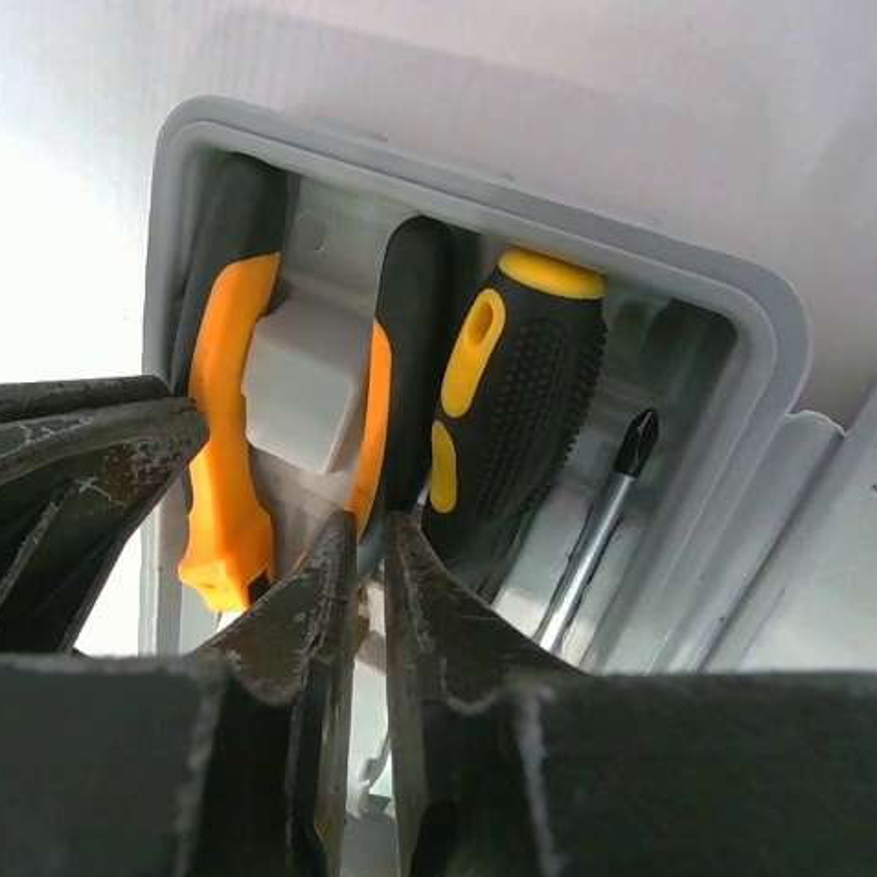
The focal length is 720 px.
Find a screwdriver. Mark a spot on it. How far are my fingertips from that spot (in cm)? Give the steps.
Where the fingertips would meet: at (369, 522), depth ≈ 14.9 cm
Screwdriver: at (526, 357), depth ≈ 11.5 cm
Forward = object depth − fingertip depth = 11.5 − 14.9 = -3.4 cm
Right of the fingertips ≈ 2.6 cm
Down from the fingertips ≈ -3.0 cm
Straight-line distance = √(forward² + right² + down²) = √((-3.4)² + 2.6² + (-3.0)²) = 5.2 cm
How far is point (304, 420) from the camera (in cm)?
15.2
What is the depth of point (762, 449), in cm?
10.7
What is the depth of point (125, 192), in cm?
17.5
